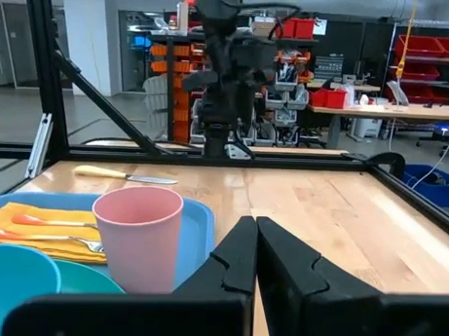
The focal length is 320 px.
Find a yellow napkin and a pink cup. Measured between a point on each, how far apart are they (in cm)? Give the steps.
Yellow napkin: at (70, 250), depth ≈ 36.5 cm
Pink cup: at (137, 211), depth ≈ 31.0 cm
Gap in the image plane ≈ 10.7 cm
Depth gap = 36.5 − 31.0 = 5.5 cm
Total distance = √(gap in the image plane² + depth gap²) = √(10.7² + 5.5²) = 12.0 cm
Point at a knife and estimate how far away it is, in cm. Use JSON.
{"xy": [86, 169], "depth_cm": 61.9}
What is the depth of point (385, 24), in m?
3.416
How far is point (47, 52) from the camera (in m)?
0.607
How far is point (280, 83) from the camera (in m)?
1.995
